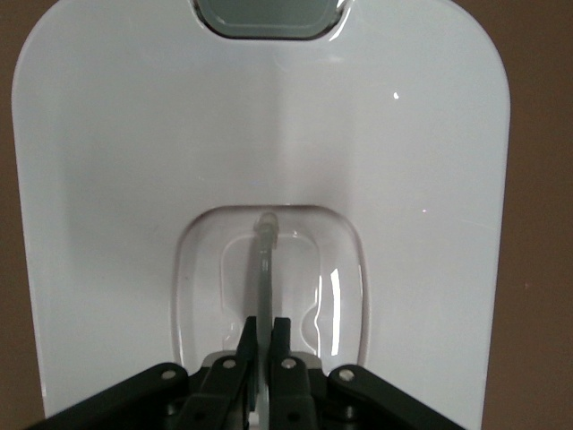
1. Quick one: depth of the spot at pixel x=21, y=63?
15.4 cm.
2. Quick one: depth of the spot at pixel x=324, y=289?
18.7 cm.
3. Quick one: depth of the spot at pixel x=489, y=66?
16.5 cm.
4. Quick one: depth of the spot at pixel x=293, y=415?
8.7 cm.
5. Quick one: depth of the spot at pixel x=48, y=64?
15.3 cm.
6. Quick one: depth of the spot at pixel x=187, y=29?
15.2 cm.
